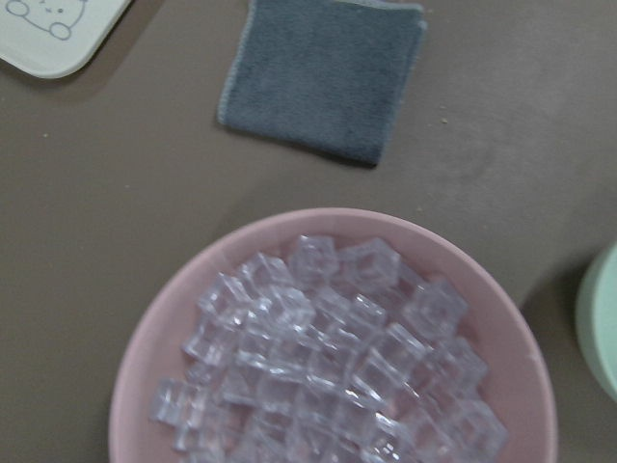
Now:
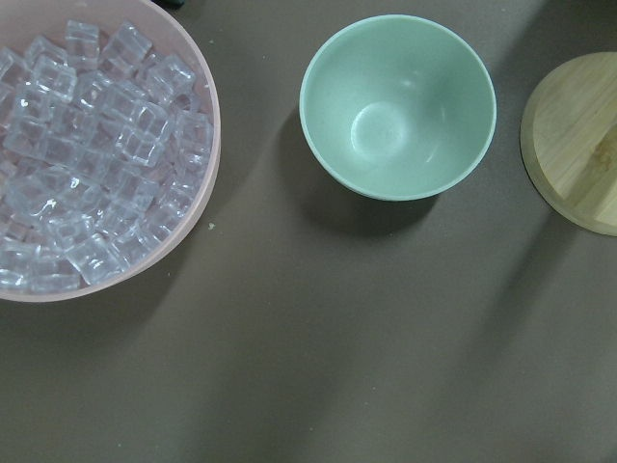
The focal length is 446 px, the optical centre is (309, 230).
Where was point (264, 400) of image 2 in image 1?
out of view
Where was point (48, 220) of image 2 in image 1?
out of view
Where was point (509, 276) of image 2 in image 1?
out of view
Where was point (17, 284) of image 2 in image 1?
out of view
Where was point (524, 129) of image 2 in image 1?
out of view
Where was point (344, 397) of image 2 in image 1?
out of view
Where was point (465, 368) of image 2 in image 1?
out of view
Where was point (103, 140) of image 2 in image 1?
[335, 373]
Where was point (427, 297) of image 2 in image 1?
out of view
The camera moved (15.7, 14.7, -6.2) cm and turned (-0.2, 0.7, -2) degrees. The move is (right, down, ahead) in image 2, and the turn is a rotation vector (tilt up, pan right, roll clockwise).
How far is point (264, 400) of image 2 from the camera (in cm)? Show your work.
Match in image 1: out of view, so can't triangulate
Depth by eye ~ 32.8 cm
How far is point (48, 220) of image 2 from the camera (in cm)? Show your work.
Match in image 1: out of view, so can't triangulate
Depth by eye ~ 29.0 cm
